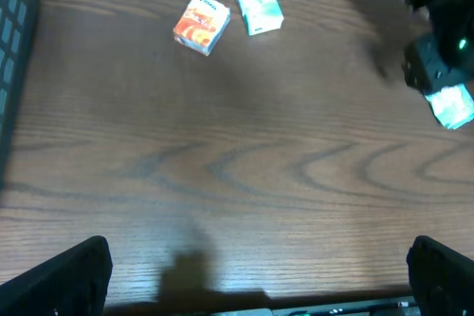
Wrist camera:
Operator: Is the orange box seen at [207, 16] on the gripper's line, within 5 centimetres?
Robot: no
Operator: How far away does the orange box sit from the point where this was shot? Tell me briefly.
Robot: It's 42.1 centimetres away.
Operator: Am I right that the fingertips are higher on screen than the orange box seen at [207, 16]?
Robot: No.
